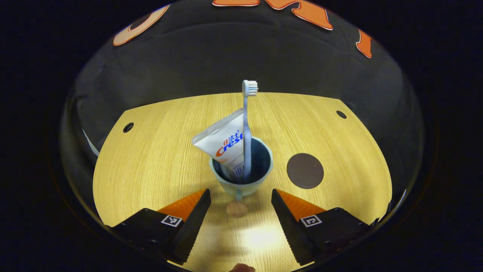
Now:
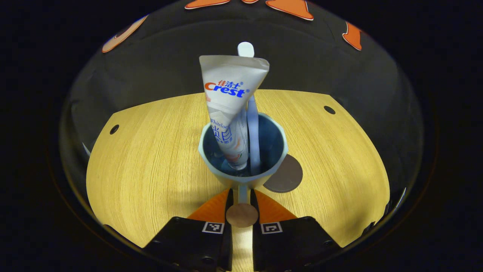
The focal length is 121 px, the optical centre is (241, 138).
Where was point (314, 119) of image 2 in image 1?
[329, 123]
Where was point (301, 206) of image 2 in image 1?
[323, 201]
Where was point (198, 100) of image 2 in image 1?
[220, 101]
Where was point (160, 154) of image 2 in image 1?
[188, 153]
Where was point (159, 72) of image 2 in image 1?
[181, 72]
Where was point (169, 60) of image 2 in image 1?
[192, 60]
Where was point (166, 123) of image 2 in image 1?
[191, 123]
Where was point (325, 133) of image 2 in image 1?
[339, 136]
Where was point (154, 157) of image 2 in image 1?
[180, 156]
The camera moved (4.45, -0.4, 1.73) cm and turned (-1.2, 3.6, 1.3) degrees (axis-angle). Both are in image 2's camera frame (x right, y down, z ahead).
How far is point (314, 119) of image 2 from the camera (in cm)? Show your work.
Same point in image 1: (329, 123)
Lens distortion: too large to triangulate
Estimated depth ≈ 31.1 cm
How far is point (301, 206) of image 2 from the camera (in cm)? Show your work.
Same point in image 1: (323, 201)
Lens distortion: too large to triangulate
Estimated depth ≈ 16.0 cm
